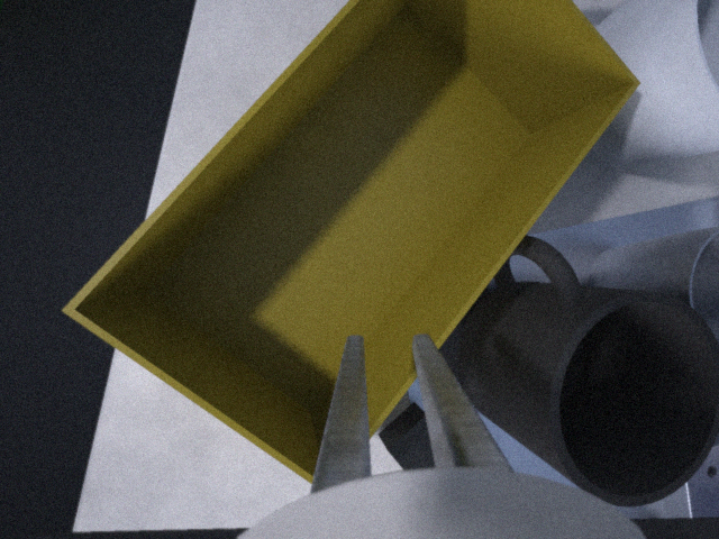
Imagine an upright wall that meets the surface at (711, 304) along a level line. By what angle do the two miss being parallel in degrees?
Approximately 8°.

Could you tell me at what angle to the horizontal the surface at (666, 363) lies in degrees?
Approximately 90°.

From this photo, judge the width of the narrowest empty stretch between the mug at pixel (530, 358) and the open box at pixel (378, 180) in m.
Approximately 0.008m.

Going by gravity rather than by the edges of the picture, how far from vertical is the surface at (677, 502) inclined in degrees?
Approximately 0°.

